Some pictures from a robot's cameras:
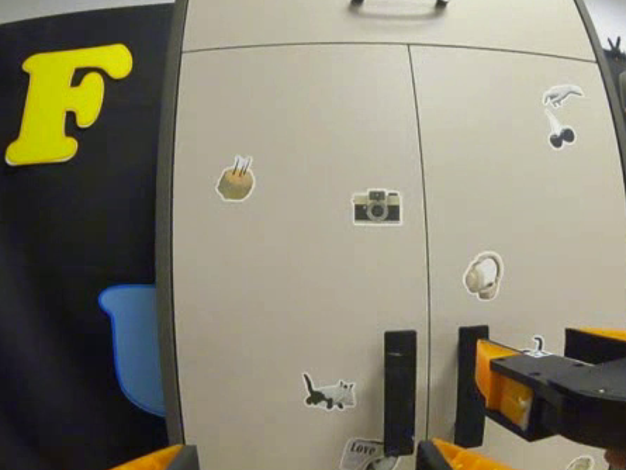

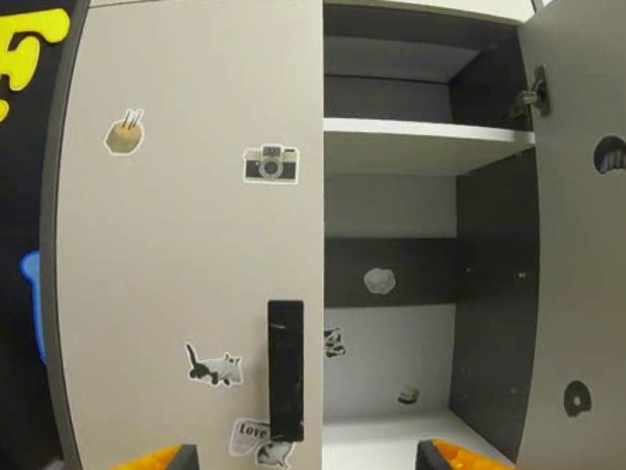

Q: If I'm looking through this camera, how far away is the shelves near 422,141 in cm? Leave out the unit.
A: 47.6
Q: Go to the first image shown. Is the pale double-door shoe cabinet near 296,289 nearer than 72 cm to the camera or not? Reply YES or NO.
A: YES.
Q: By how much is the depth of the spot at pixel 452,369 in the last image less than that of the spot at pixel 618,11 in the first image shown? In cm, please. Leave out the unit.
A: 44.6
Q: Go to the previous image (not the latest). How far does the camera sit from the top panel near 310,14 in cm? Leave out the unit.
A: 48.4
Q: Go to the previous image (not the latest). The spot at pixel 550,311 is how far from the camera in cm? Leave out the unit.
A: 45.4
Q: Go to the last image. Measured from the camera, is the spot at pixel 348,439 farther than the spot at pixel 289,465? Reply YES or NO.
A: YES.
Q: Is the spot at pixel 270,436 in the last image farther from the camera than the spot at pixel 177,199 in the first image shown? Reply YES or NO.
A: NO.
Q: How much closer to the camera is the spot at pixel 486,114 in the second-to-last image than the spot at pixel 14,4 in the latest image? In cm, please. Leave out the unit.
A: 31.8
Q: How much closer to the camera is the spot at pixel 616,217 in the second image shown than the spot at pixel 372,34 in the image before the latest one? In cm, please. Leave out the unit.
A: 14.7
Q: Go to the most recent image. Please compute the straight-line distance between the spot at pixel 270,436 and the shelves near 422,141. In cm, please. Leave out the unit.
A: 37.9
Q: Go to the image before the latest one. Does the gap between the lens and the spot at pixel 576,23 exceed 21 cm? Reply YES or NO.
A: YES.
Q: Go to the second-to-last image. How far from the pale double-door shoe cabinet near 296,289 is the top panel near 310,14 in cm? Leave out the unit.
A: 36.6
